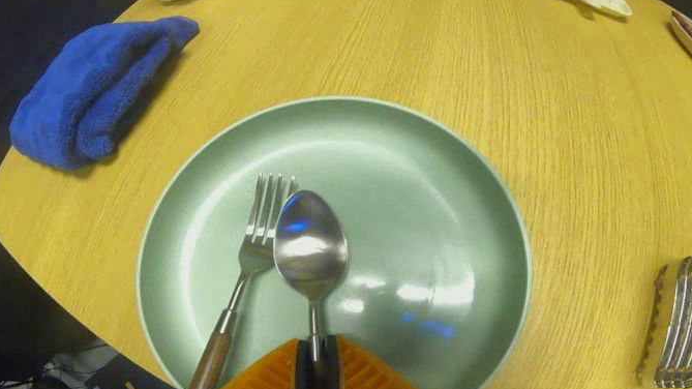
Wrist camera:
Prompt: what depth is the point at (437, 102) at
Answer in centimeters. Just the number.
Response: 23.8

Prompt: In three-dimensional space, how far apart are the point at (531, 39) and the point at (346, 10)? Answer in centimeters. Just the number.
Response: 19.6

Prompt: camera to the point at (243, 265) distance pls
Answer in centimeters. Just the number.
Response: 18.0

Prompt: I'd like the distance from the camera to the point at (160, 357). Answer in centimeters. Just the number.
Response: 14.4

Prompt: i need the depth for the point at (346, 10)
Answer in centimeters. Just the number.
Response: 31.7

Prompt: When you look at this picture and think about how far things are from the camera, which would you say is nearer, the point at (359, 108) or the point at (531, 39)?
Response: point at (359, 108)

Prompt: the camera and the point at (197, 78) more than 37 cm apart?
Response: No

Prompt: What's the distance between the point at (197, 78) and the point at (243, 265)? Answer in centimeters. Just the number.
Response: 22.7

